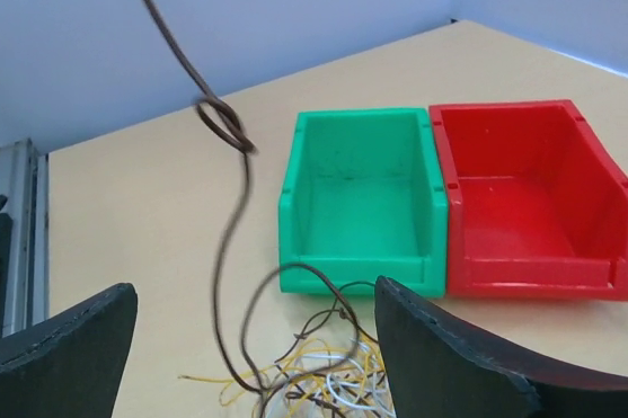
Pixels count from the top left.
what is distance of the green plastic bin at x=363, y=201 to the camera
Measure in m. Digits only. 0.439
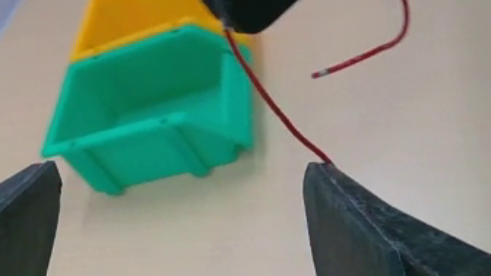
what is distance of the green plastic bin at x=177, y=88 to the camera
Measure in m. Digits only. 0.587
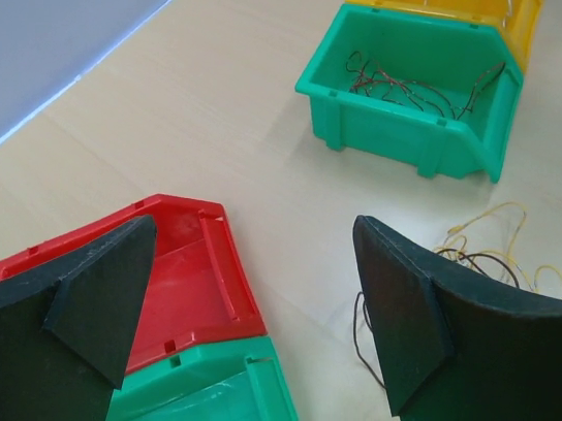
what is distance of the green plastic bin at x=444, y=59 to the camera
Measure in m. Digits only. 0.386
